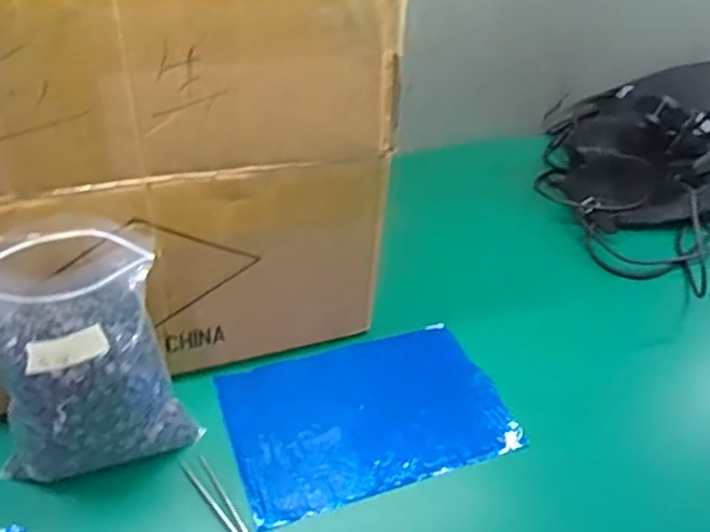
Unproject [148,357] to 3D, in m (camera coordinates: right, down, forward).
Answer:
(-0.144, 0.064, 0.478)

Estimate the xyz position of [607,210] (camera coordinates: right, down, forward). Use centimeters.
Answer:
(30.3, -6.5, 80.9)

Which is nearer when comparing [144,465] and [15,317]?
[15,317]

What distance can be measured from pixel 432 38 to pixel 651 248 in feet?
1.19

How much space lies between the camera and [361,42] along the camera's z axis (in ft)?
1.55

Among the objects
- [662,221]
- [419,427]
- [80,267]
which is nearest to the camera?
[80,267]

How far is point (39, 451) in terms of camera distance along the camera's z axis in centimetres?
47.2

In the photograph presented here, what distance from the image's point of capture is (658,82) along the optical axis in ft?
3.25

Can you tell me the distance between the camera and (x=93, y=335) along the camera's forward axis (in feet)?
1.40

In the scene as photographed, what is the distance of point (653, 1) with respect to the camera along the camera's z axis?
36.77 inches

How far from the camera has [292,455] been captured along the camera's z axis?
534mm

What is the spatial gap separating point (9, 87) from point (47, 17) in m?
0.05

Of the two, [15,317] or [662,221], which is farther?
[662,221]

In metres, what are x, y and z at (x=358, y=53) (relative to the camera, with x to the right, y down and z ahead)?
(0.003, -0.147, 0.477)

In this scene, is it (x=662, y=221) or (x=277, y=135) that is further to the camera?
(x=662, y=221)

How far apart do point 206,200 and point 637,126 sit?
0.61 metres

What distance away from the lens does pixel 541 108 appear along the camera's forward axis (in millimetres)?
960

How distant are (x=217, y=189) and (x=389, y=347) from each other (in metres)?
0.23

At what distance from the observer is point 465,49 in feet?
2.80

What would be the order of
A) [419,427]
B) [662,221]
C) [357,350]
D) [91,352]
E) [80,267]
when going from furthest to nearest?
1. [662,221]
2. [357,350]
3. [419,427]
4. [80,267]
5. [91,352]

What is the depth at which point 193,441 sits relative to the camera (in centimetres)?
53.1

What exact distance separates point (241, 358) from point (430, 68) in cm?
45.9

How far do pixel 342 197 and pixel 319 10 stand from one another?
14.1cm
